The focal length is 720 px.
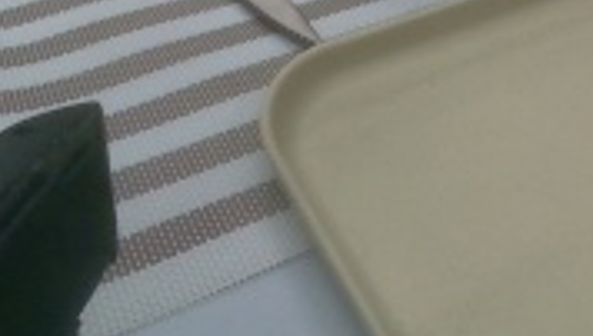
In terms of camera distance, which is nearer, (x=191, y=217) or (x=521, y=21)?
(x=191, y=217)

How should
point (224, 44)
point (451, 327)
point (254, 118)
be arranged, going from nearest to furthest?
point (451, 327) → point (254, 118) → point (224, 44)

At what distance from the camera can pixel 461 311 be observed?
16.7 cm

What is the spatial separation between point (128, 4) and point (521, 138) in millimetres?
140

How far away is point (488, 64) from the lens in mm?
219

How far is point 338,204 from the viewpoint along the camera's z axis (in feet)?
0.618

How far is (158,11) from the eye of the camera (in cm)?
24.8

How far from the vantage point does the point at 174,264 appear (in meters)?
0.182

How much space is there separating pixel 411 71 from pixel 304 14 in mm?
48

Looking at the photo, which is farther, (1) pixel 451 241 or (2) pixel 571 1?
(2) pixel 571 1

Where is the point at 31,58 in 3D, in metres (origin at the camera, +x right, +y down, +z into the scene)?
(-0.083, -0.035, 0.232)

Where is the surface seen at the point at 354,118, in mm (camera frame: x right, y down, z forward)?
(17, -14, 205)

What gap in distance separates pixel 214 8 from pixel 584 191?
136 millimetres

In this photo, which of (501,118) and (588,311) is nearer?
(588,311)

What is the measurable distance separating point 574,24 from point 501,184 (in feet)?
0.246

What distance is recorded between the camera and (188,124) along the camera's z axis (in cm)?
21.2

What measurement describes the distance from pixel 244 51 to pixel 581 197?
0.112 meters

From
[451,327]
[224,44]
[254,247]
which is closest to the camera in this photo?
[451,327]

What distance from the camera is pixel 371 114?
206mm

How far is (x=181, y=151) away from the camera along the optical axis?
0.206 meters

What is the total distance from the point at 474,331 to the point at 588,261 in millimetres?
36

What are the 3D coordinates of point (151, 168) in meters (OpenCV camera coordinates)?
(-0.039, 0.000, 0.202)

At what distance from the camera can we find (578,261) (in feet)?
0.572
